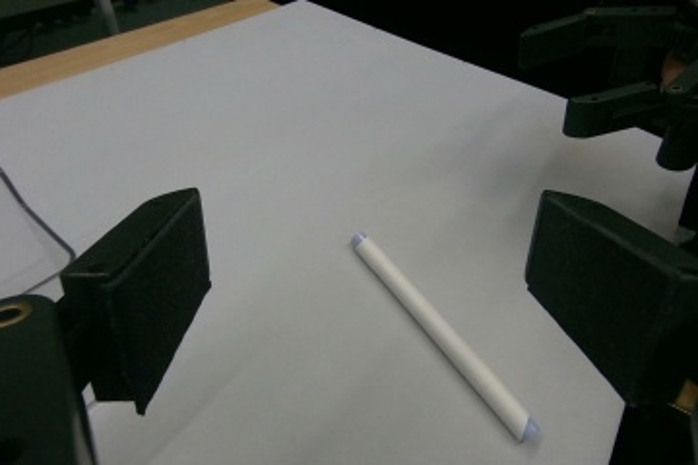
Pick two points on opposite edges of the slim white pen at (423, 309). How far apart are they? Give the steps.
Physical size ~ 14.5 cm
Opposite edges: (359, 234), (531, 436)
Apparent size = sqrt((531 - 359)**2 + (436 - 234)**2) = 265 px
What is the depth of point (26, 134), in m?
0.336
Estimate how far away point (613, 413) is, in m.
0.216
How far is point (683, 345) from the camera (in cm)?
7.1
